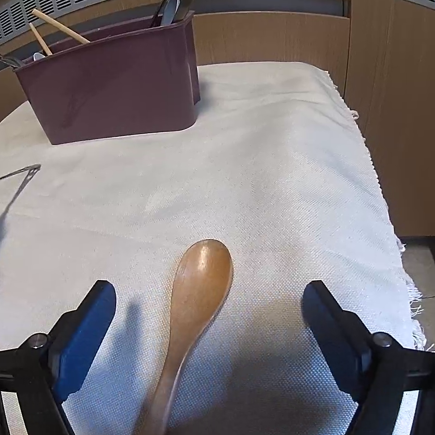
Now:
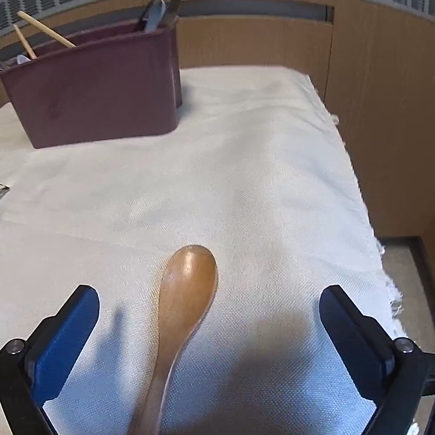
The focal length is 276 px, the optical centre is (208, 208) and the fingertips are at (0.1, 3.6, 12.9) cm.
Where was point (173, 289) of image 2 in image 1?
[188, 284]
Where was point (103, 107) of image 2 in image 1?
[120, 103]
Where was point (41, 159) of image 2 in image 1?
[58, 155]
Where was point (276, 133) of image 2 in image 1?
[295, 126]
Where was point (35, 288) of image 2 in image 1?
[49, 284]
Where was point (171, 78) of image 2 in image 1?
[188, 73]
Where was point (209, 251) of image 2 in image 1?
[225, 246]
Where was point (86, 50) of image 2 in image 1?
[101, 46]
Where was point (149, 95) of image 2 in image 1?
[167, 89]
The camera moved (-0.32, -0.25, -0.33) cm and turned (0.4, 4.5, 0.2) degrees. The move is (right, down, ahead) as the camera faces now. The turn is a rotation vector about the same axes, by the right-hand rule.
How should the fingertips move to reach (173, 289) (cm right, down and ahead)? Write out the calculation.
Same point in image 1: (188, 284)
Lens distortion: small
Corrected for the turn = (188, 284) rotated by (-0.4, -4.5, -0.2) degrees = (166, 287)
Disparity in x = 166 - 173 = -7 px, too small to triangulate
Depth: about 13.1 cm
Right of the camera: about -1.7 cm
Down from the camera: about 4.0 cm
Offset = (right, down, depth) - fingertips = (-1.7, 4.0, 13.1) - (0.1, 3.6, 12.9) = (-1.8, 0.4, 0.2) cm
Between the fingers? yes
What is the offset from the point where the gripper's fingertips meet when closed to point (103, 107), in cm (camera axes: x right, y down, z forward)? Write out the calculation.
Same point in image 1: (120, 103)
Lens distortion: too large to triangulate
Depth: about 23.0 cm
Right of the camera: about -9.8 cm
Down from the camera: about -9.3 cm
Offset = (right, down, depth) - fingertips = (-9.8, -9.3, 23.0) - (0.1, 3.6, 12.9) = (-9.9, -12.9, 10.1) cm
Between the fingers? no
